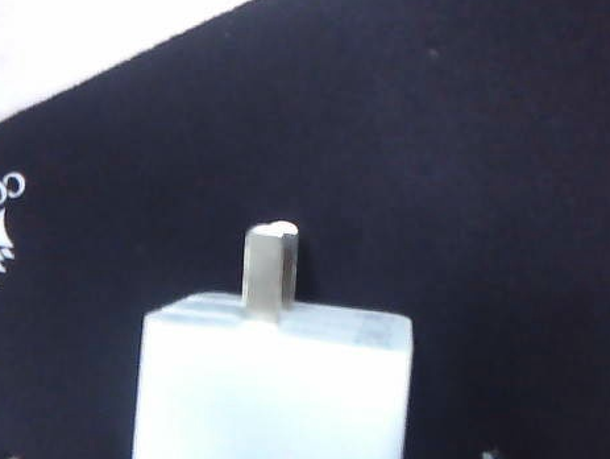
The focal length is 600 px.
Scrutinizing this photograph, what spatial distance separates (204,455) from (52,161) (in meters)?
0.080

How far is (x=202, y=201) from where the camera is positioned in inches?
5.39

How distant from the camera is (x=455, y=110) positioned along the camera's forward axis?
0.127m

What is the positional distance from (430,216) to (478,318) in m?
0.024

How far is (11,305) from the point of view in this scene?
0.477ft

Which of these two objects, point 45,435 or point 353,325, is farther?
point 45,435

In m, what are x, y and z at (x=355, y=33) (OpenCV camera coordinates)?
(0.011, -0.043, 0.130)

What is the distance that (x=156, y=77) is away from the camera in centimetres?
13.8

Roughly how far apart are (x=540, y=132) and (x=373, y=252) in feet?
0.140

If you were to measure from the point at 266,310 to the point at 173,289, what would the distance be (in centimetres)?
4.0

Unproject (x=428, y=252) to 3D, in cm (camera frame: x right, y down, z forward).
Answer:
(2.7, 0.5, 12.9)

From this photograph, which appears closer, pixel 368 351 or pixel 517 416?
pixel 368 351

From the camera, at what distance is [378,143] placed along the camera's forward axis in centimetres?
13.0

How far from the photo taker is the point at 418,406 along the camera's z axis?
13.0 cm

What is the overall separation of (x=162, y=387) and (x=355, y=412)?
33 mm

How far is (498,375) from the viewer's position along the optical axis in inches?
4.99

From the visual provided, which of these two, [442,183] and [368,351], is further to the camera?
[442,183]

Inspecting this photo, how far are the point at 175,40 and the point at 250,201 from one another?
4.1 cm

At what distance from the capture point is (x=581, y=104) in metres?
0.123

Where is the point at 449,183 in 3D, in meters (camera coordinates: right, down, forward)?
(0.031, -0.010, 0.128)

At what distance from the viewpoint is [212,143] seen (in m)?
0.136

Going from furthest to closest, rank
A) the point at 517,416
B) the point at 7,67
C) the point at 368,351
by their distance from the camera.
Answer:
1. the point at 7,67
2. the point at 517,416
3. the point at 368,351

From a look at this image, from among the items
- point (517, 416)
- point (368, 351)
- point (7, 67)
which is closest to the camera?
point (368, 351)
